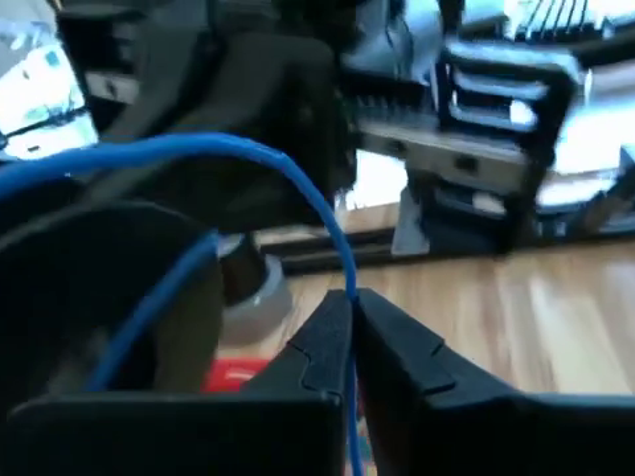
depth to pixel (x=570, y=295): 437 mm.
farther object (pixel (x=506, y=296) | pixel (x=369, y=279)): Pixel (x=369, y=279).
Euclidean pixel (x=294, y=278)–pixel (x=506, y=296): 286 mm.
Distance (pixel (x=249, y=304), pixel (x=435, y=296)): 223 mm.
camera-to-pixel (x=249, y=304) distance: 522 mm.
pixel (x=314, y=282) / pixel (x=570, y=295) distance: 309 mm.
viewer distance to pixel (x=294, y=278): 625 mm.
distance from camera to pixel (x=435, y=296): 502 mm.
